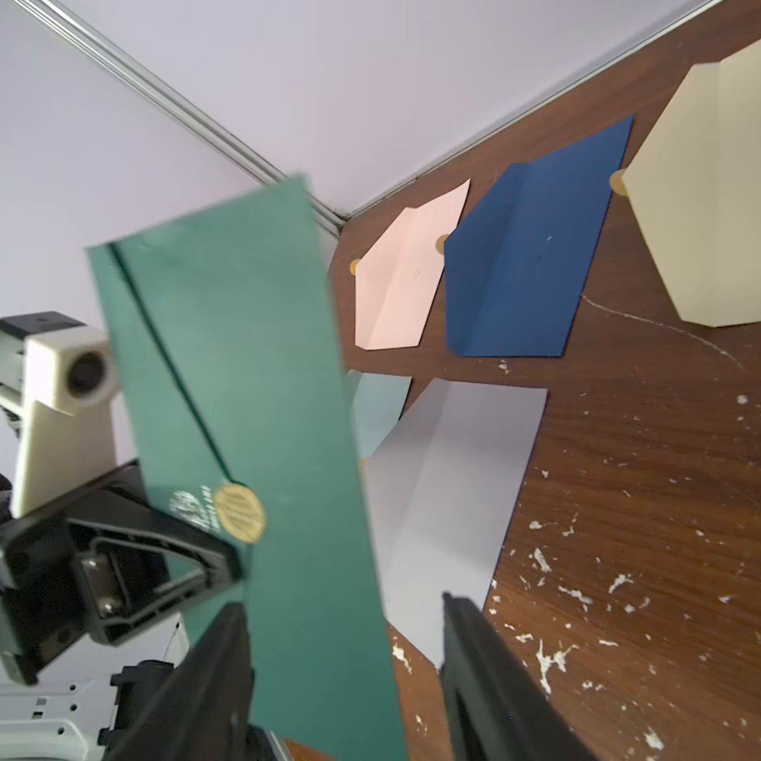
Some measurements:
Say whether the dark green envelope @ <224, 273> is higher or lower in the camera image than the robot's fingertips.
Higher
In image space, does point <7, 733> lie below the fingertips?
Yes
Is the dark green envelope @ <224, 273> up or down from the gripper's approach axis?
Up
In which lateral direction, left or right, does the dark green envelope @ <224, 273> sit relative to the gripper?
Left
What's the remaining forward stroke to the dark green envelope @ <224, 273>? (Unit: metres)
Approximately 0.08 metres
